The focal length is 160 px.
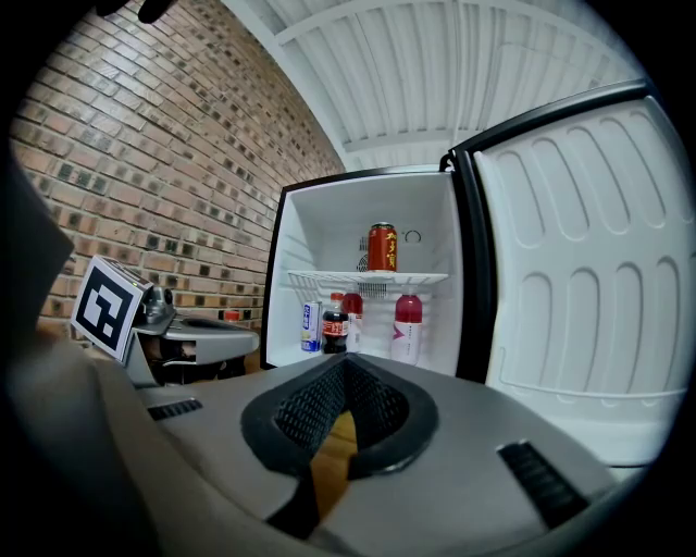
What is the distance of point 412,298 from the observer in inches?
14.23

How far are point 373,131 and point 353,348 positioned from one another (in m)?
2.152

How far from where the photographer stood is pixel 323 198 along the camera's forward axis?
38.7cm

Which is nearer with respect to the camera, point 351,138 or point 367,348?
point 367,348

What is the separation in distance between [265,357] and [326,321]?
0.548ft

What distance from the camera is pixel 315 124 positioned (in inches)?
42.12

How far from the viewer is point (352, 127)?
1475 mm

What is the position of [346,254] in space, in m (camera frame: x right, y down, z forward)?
(-0.005, -0.070, 0.526)

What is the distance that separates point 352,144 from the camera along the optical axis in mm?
1682

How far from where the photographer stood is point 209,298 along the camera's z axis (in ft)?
1.792

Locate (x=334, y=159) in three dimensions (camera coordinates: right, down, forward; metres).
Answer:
(-0.134, -1.146, 1.417)

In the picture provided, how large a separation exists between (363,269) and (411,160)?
7.007 feet

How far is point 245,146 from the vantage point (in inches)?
23.44

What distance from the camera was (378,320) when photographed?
0.462 m

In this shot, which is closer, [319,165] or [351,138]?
[319,165]

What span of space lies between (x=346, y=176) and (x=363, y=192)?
52mm

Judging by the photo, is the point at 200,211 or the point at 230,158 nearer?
the point at 200,211

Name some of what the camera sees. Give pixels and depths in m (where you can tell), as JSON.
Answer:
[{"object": "wire shelf", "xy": [365, 279]}, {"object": "red can", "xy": [383, 246], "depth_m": 0.344}]
